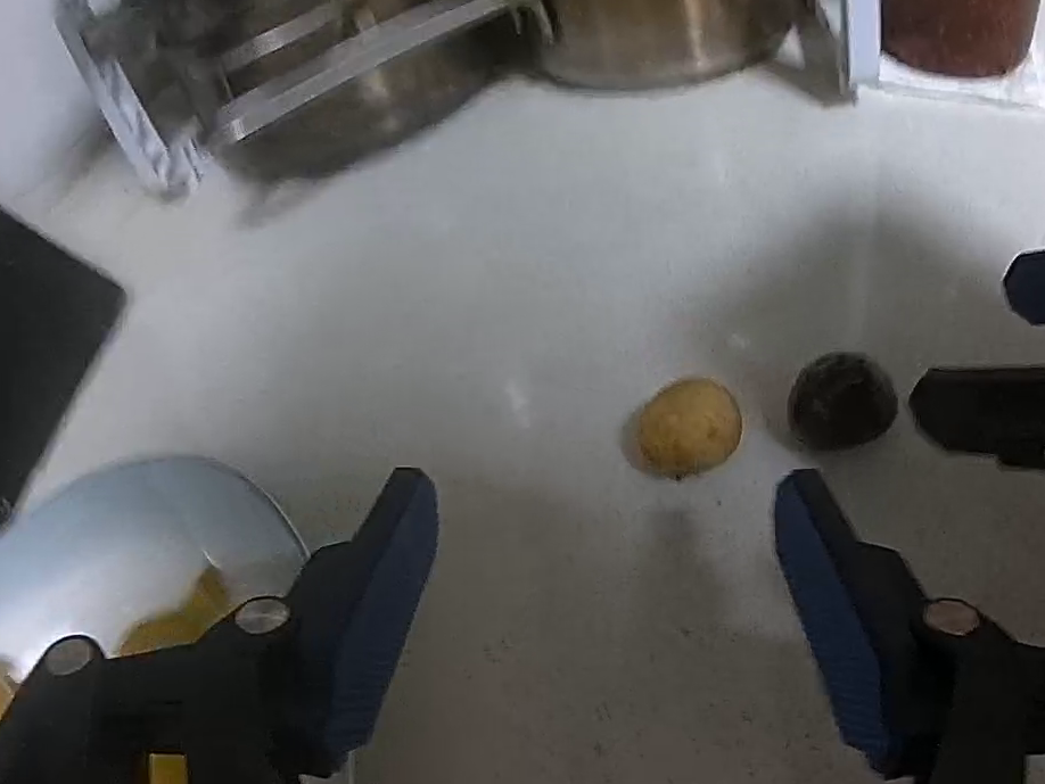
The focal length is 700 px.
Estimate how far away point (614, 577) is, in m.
0.17
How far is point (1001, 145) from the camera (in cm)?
25.5
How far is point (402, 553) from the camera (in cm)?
9.9
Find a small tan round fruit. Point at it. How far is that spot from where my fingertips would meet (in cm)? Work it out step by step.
Where the fingertips would meet: pixel (601, 486), depth ≈ 13.1 cm
Small tan round fruit: pixel (689, 427), depth ≈ 17.3 cm
Ahead = object depth - fingertip depth = 17.3 - 13.1 = 4.2 cm
Right of the fingertips ≈ 2.2 cm
Down from the fingertips ≈ -0.4 cm
Distance = sqrt(ahead^2 + right^2 + down^2) = sqrt(4.2^2 + 2.2^2 + (-0.4)^2) = 4.8 cm
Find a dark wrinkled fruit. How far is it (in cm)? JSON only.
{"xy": [842, 402], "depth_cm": 16.7}
